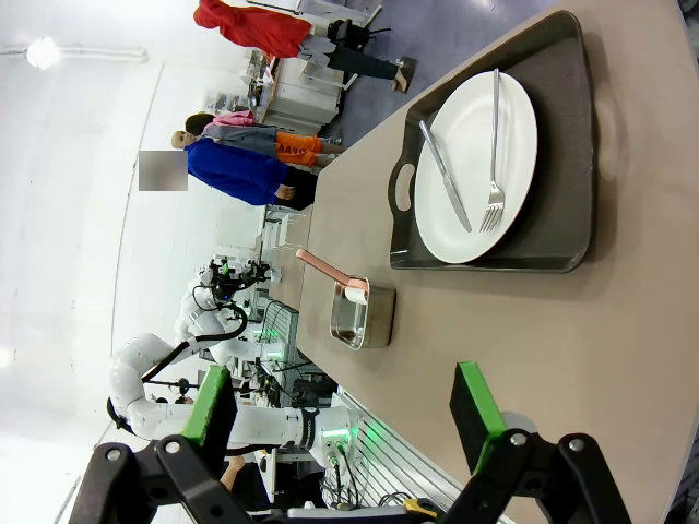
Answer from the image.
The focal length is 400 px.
Operator: I'd like the distance from the camera to pixel 323,74. Tell me briefly.
Robot: About 3.75 meters from the camera.
Operator: how far away is pixel 264,445 from the camera in this shot
Answer in a sentence.
Robot: I'd estimate 1.03 meters.
Operator: Along the viewing direction, how far away is pixel 132,152? Answer in a sentence.
Robot: That's 4.06 meters.
Operator: In this picture, how far from the camera is pixel 360,76? Tell me briefly.
Robot: About 3.70 meters.
Operator: how far away is pixel 45,305 from the camera in this shot
Answer in a sentence.
Robot: It's 3.69 meters away.
Operator: I'm wondering how far pixel 57,84 is from pixel 360,76. Tell me briefly.
Robot: Looks like 3.77 meters.
